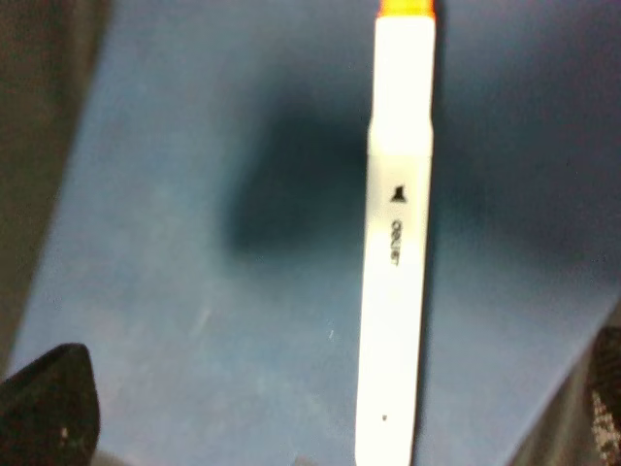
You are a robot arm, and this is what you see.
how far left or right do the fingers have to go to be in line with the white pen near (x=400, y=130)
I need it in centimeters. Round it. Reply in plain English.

With respect to the gripper tips, the lateral displacement of the white pen near (x=400, y=130) is 2 centimeters right.

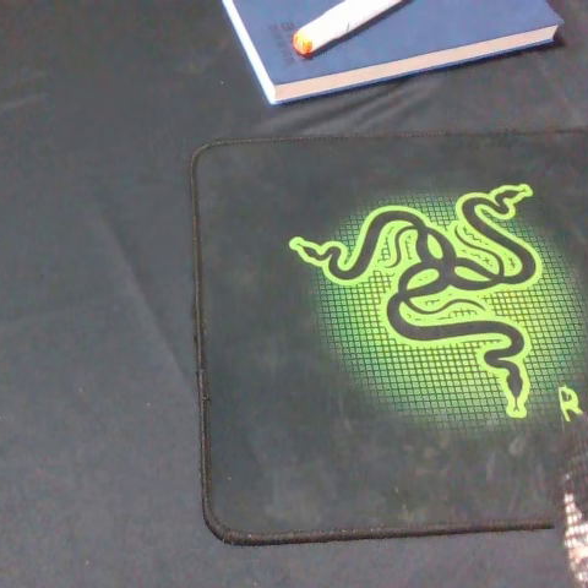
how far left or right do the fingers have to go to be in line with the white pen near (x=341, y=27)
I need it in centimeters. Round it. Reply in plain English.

With respect to the gripper tips, the lateral displacement of the white pen near (x=341, y=27) is 8 centimeters right.

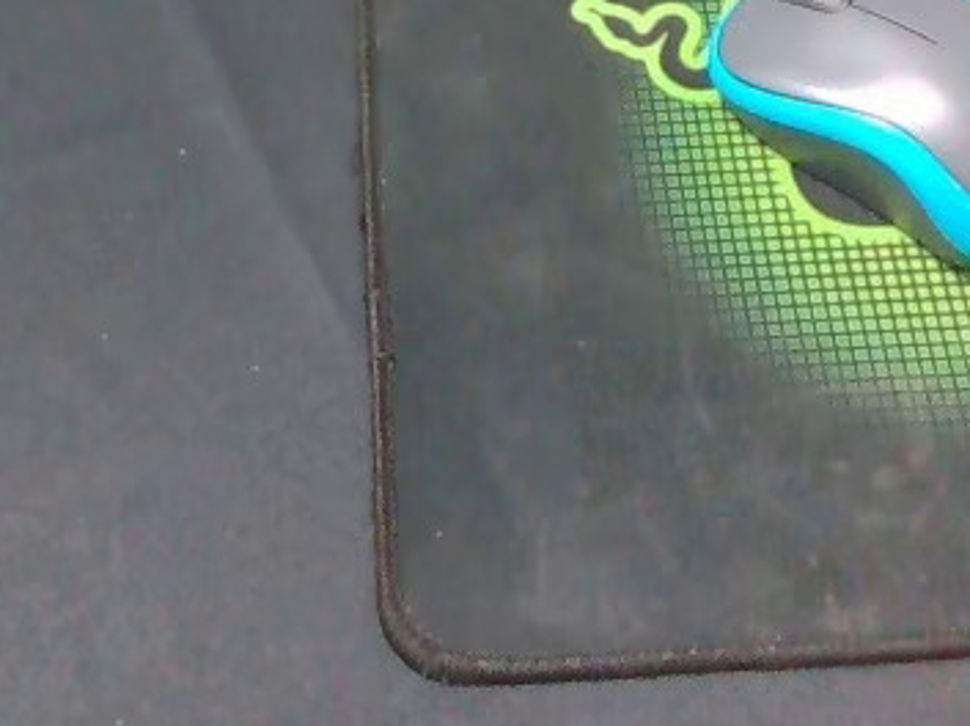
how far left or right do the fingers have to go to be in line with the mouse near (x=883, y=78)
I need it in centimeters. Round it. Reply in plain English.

With respect to the gripper tips, the lateral displacement of the mouse near (x=883, y=78) is 10 centimeters right.

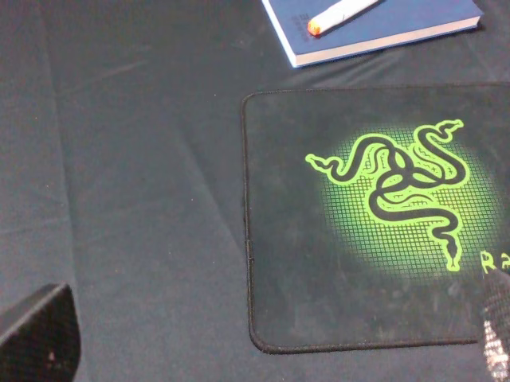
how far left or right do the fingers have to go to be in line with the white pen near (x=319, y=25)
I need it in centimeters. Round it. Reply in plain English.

With respect to the gripper tips, the lateral displacement of the white pen near (x=319, y=25) is 6 centimeters right.

